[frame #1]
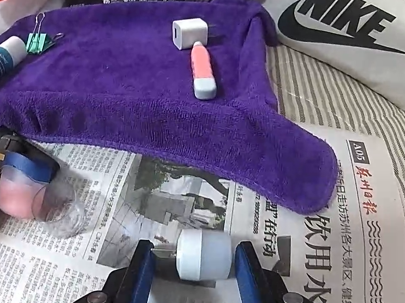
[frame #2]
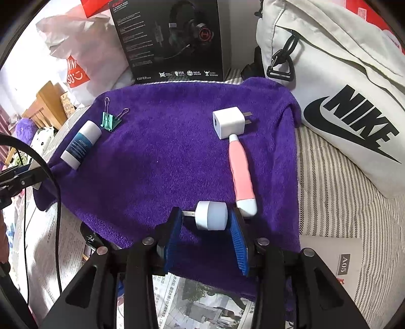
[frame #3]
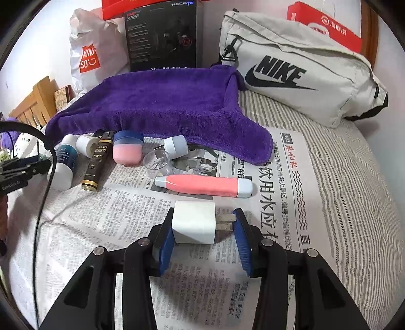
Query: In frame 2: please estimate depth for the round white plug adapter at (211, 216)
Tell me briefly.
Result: I'd estimate 109 mm.
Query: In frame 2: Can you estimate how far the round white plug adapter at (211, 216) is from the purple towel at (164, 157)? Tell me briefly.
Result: About 93 mm.
